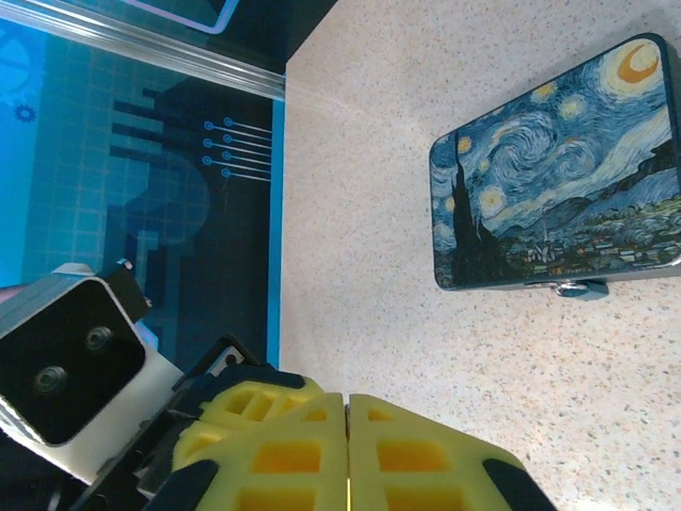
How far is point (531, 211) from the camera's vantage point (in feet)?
0.889

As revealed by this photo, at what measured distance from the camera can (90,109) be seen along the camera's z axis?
0.734 meters

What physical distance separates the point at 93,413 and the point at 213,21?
79.0 cm

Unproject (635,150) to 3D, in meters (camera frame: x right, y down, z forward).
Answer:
(0.158, -0.059, 0.221)

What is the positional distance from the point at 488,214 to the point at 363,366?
308mm

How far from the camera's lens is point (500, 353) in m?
0.369

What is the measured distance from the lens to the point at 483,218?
305mm

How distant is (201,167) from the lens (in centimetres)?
82.5

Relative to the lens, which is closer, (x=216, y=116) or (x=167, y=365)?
(x=167, y=365)

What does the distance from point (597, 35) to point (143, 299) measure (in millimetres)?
368

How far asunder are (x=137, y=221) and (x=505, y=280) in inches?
26.69

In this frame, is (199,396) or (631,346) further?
(631,346)

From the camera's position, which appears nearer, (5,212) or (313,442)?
(313,442)

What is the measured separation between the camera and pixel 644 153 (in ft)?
0.713

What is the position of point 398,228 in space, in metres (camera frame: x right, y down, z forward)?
(0.068, -0.038, 0.506)

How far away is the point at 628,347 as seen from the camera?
11.14 inches

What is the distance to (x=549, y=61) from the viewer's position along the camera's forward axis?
351 millimetres

